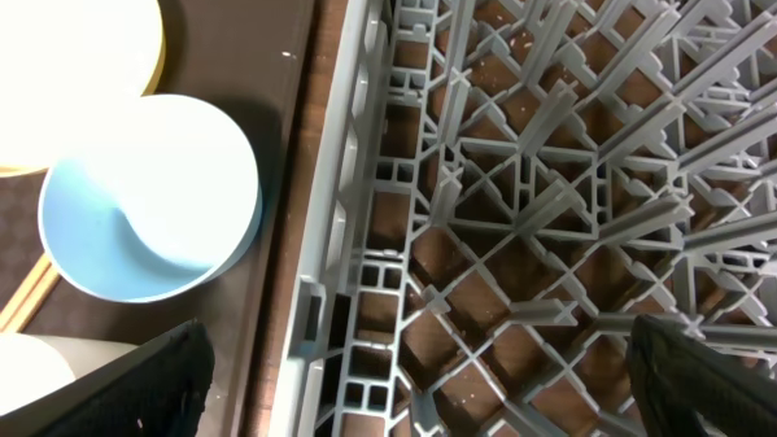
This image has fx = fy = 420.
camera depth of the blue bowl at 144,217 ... 27 cm
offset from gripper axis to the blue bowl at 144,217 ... left 17 cm, down 5 cm
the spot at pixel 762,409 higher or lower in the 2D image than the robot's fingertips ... lower
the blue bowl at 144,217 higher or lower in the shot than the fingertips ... higher
